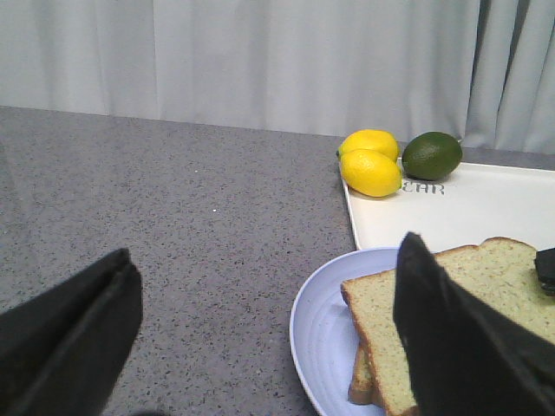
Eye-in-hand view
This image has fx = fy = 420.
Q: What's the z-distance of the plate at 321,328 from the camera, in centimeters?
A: Depth: 33.9cm.
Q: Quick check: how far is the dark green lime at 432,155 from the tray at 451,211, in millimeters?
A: Roughly 83mm.
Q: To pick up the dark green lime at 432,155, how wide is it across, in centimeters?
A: It's about 7.8cm across.
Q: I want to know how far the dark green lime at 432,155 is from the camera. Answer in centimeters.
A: 57.0cm from the camera.
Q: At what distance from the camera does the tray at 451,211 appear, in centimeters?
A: Roughly 53.3cm.
